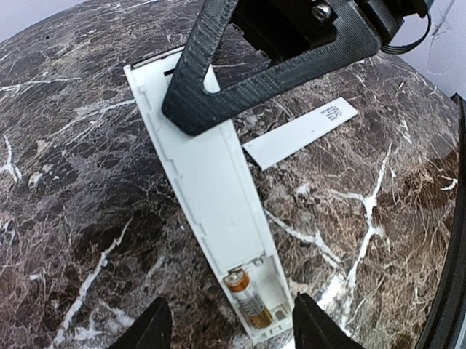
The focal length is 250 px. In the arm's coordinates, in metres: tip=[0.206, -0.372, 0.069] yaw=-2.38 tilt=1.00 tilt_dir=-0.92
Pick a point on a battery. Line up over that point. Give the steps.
Battery: pixel (245, 292)
Where the gripper would land: (218, 311)
Offset right in the image: about 0.007 m
Offset up in the image: about 0.007 m
Image right, in the arm's axes = (cos(yaw), sin(yaw)) = (cos(-2.38), sin(-2.38)) = (-0.724, -0.690)
Image up, in the arm's axes = (-sin(yaw), cos(yaw)) = (0.690, -0.724)
Move = offset right * image right + offset up * image up = 0.007 * (-0.724, -0.690) + 0.007 * (0.690, -0.724) = (0.000, -0.010) m
Goal = tip + move = (0.206, -0.372) + (0.000, -0.010) = (0.206, -0.382) m
Distance to move = sqrt(0.000^2 + (-0.010)^2) = 0.010 m
Lined up before moving (within 0.02 m)? 0.010 < 0.02, so yes
